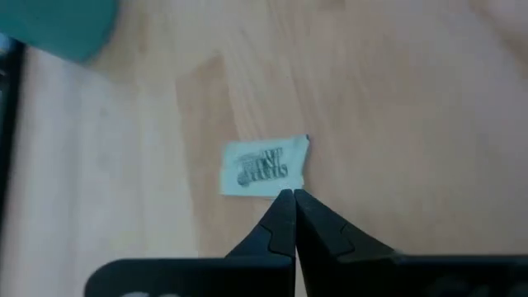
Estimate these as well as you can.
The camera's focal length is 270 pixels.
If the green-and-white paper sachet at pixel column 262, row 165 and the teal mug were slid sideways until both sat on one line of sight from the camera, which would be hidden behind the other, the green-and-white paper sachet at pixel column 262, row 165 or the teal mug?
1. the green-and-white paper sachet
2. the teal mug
2
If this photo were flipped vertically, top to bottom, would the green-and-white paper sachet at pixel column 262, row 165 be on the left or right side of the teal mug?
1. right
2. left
1
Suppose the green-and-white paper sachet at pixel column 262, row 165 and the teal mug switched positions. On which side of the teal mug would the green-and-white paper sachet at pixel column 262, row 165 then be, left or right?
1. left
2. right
1
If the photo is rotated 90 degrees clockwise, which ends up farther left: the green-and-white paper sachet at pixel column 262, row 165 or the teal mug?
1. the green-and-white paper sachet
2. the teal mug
1
